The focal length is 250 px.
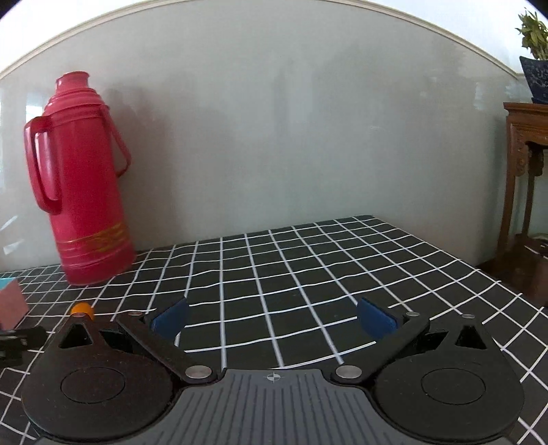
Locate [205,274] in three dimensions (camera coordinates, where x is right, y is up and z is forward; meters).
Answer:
(-0.096, -0.055, 0.361)

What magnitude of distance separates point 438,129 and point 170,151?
26.52 inches

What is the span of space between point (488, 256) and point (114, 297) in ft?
3.78

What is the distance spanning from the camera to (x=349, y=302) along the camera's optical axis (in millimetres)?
266

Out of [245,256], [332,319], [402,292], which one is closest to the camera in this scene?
[332,319]

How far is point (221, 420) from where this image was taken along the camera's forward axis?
1.61 inches

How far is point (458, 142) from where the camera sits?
0.57 metres

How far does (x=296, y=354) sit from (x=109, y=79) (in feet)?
1.93

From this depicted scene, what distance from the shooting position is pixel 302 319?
0.820 feet

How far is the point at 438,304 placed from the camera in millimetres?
230

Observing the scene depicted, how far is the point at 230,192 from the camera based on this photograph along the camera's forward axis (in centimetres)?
50.0

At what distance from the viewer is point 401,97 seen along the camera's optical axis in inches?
19.86

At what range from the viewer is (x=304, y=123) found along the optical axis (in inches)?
19.18

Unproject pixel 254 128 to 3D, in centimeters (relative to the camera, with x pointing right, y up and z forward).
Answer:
(-3.3, 21.2, 47.3)

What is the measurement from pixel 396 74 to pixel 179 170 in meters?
0.56

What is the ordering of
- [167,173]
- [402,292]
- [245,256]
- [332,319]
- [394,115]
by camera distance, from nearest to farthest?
[332,319]
[402,292]
[245,256]
[167,173]
[394,115]

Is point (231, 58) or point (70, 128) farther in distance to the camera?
point (231, 58)

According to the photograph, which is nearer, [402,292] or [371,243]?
[402,292]

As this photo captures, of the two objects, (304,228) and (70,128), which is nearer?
(70,128)

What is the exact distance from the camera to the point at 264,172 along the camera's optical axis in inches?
19.77

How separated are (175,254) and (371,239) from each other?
0.35m

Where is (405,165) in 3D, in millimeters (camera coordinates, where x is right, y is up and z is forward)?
(330, 175, 558)

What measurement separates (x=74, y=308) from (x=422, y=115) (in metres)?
0.80
